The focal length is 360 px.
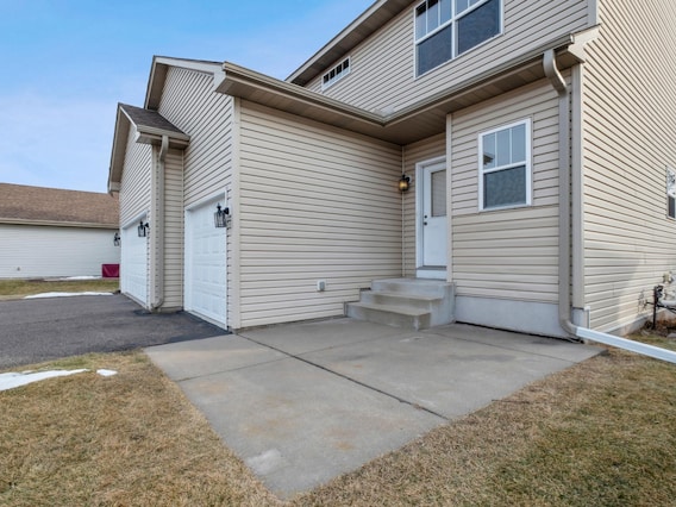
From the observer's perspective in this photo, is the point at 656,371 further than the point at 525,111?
No

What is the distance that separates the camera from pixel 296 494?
1.73 meters

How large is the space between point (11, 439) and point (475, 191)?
5766 millimetres

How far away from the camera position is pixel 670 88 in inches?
294

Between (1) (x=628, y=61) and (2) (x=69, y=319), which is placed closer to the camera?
(1) (x=628, y=61)

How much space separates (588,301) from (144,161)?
9.14m

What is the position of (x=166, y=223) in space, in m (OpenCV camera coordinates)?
(-3.62, -0.64, 7.73)

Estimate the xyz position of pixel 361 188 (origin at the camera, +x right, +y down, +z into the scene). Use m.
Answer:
(0.45, -1.25, 7.01)

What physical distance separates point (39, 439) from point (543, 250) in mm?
5408

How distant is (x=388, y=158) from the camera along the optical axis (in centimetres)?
747

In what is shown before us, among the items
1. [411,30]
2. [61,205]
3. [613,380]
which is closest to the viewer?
[613,380]

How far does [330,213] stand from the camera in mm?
6573

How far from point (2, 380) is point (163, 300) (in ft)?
14.0

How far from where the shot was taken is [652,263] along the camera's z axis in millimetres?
6565

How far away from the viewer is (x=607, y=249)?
16.7ft

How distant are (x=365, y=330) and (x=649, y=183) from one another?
18.9ft

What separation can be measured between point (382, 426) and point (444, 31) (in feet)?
23.9

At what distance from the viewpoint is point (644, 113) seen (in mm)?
6296

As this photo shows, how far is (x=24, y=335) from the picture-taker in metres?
5.54

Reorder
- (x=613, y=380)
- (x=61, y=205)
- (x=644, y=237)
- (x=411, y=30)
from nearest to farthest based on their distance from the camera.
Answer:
(x=613, y=380) < (x=644, y=237) < (x=411, y=30) < (x=61, y=205)

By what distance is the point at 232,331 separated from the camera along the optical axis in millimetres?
5479

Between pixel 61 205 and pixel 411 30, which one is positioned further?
pixel 61 205

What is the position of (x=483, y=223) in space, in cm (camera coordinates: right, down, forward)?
(223, -46, 554)
